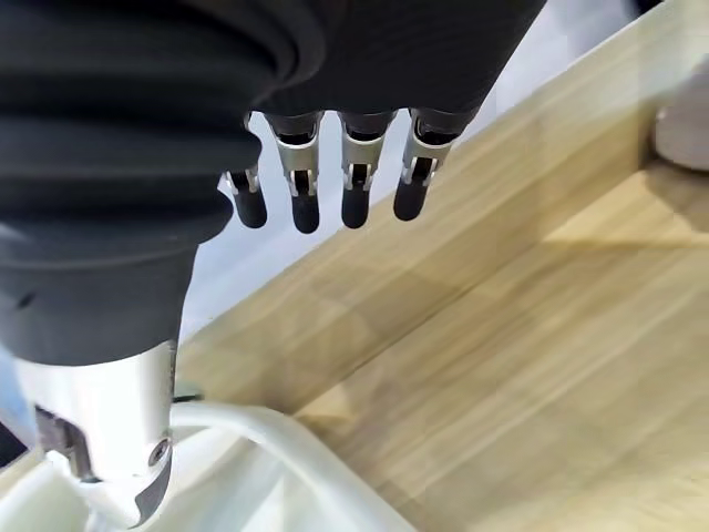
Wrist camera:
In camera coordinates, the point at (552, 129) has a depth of 19 cm.
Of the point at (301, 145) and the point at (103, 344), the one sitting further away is the point at (301, 145).
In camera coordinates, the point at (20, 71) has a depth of 4 cm.
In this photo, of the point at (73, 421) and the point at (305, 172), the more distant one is the point at (305, 172).
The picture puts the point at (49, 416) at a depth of 7 cm.
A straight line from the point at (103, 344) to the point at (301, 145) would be 10 cm long.
